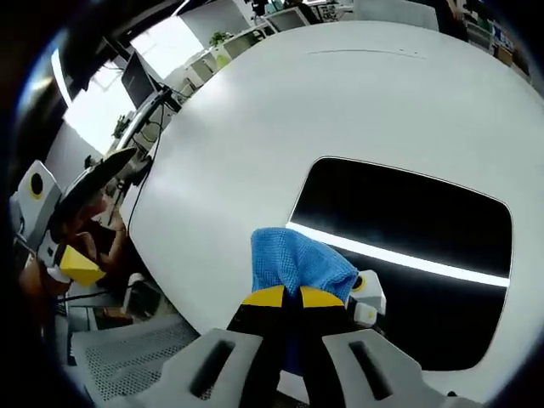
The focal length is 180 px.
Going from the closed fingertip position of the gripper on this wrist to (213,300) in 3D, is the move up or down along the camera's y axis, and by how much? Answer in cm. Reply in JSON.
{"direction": "down", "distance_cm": 4.1}

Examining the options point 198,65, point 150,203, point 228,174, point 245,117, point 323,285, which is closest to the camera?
point 323,285

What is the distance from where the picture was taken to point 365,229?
130 millimetres

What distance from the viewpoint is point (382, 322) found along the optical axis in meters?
0.095

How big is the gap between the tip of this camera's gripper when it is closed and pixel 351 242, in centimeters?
5.2

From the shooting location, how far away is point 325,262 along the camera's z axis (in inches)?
4.05

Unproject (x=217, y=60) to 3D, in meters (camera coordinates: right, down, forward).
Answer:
(-1.267, -2.890, 2.470)

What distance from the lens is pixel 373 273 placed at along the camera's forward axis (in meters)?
0.113

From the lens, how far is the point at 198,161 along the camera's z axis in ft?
0.908

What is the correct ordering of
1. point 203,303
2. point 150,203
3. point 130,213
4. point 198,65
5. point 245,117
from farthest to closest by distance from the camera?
point 198,65 → point 130,213 → point 150,203 → point 245,117 → point 203,303

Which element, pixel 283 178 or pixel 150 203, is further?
pixel 150 203

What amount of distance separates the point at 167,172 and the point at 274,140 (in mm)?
256

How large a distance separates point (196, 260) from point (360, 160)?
0.211 m

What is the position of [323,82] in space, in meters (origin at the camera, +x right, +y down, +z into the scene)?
(0.071, -0.212, 0.245)

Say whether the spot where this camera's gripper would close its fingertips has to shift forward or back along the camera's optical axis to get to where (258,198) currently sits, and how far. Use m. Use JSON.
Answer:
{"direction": "forward", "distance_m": 0.061}

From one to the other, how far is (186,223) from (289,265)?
0.179 metres

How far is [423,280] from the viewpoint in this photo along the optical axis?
0.094 metres

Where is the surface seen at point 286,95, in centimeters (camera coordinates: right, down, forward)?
(0.9, -19.0, 26.2)

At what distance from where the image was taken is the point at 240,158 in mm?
230

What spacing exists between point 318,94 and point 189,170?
245mm

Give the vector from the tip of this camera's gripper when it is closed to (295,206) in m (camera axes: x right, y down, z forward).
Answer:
(0.001, -0.057, 0.035)

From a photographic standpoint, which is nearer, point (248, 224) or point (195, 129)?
point (248, 224)

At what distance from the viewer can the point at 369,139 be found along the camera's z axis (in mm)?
166

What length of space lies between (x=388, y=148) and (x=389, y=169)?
0.101 feet

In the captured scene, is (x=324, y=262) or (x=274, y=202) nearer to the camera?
(x=324, y=262)

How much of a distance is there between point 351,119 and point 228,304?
247 mm

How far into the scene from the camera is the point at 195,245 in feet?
0.654
